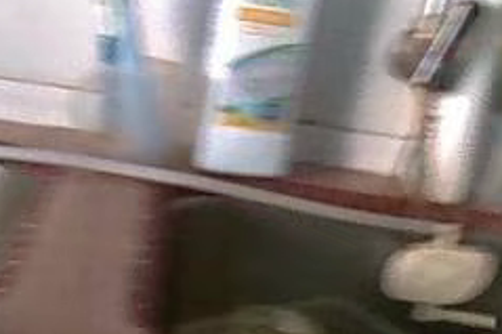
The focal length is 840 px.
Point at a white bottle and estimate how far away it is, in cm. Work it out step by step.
Position in the image: (259, 32)
Endpoints: (216, 17), (310, 27)
Size in pixels = √((310 − 216)² + (27 − 17)²) = 95 px
True size ≈ 7.1 cm
Depth = focal length × true size ÷ size in pixels = 840 × 7.1 ÷ 95 = 62.8 cm
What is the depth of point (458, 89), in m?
0.64
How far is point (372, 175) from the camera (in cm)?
72.5
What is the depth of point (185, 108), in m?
0.62
